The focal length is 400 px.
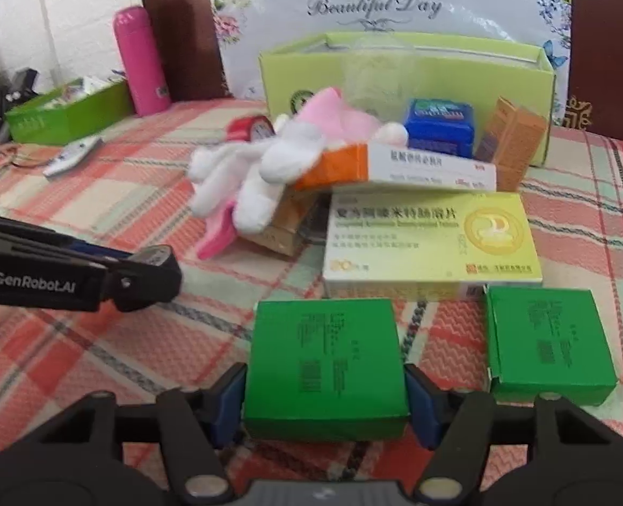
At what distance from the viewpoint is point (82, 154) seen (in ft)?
1.452

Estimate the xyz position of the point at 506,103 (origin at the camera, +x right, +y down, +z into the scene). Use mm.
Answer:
(126, -99, 226)

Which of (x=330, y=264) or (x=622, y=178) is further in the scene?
(x=622, y=178)

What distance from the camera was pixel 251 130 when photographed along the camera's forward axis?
0.910ft

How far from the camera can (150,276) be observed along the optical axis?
17.0cm

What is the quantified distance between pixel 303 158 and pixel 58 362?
0.185m

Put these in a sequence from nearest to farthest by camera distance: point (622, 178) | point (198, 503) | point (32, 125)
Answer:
point (198, 503)
point (622, 178)
point (32, 125)

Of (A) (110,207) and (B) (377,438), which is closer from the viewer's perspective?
(B) (377,438)

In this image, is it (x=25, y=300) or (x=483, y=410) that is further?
(x=25, y=300)

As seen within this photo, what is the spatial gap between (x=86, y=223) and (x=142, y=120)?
0.303 metres

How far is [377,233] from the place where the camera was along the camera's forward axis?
0.218m

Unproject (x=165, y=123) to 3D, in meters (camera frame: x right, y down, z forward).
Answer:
(-0.206, -0.184, 0.518)

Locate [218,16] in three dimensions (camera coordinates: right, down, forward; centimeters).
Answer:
(-13.9, -35.1, 50.7)

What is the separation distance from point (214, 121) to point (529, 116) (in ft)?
1.273

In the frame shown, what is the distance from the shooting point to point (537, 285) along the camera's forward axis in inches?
7.26

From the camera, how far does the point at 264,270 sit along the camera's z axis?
246 millimetres

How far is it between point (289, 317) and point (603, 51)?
45.9 centimetres

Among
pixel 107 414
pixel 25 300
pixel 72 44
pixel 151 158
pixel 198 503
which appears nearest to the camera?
pixel 198 503

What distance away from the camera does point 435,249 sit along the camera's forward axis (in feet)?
0.675

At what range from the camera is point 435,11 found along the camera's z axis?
1.284 ft

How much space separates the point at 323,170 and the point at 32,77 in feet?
2.899

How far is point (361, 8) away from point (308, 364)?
1.500 ft

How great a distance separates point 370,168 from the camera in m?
0.184
